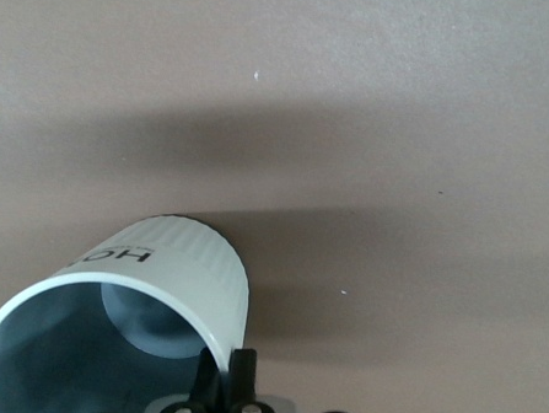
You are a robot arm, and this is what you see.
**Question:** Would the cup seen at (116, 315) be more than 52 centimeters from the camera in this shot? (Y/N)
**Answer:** N

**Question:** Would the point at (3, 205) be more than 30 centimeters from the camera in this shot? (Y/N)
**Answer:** N

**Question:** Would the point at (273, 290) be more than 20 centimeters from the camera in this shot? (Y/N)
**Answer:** Y

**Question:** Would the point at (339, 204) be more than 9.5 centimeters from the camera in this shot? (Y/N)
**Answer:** Y

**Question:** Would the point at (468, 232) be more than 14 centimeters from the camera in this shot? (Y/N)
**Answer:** Y

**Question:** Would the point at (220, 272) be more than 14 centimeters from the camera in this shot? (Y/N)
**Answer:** Y

